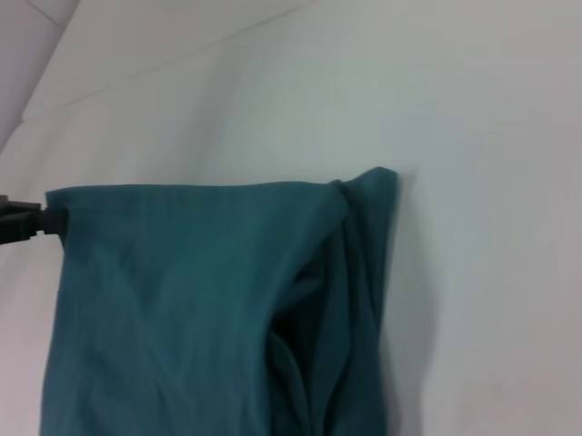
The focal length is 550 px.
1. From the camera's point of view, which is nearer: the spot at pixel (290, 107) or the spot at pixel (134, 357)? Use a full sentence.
Depth-wise, of the spot at pixel (290, 107) and the spot at pixel (134, 357), the nearer is the spot at pixel (134, 357).
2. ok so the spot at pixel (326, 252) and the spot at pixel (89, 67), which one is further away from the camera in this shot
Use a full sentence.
Between the spot at pixel (326, 252) and the spot at pixel (89, 67), the one lying at greater depth is the spot at pixel (89, 67).
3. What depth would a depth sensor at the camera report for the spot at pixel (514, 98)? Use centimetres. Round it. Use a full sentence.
The spot at pixel (514, 98) has a depth from the camera of 31cm.
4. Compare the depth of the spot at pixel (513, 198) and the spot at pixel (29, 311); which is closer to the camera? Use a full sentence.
In the depth comparison of the spot at pixel (513, 198) and the spot at pixel (29, 311), the closer one is the spot at pixel (513, 198).
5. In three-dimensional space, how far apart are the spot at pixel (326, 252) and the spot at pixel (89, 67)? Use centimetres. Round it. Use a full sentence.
The distance of the spot at pixel (326, 252) from the spot at pixel (89, 67) is about 64cm.
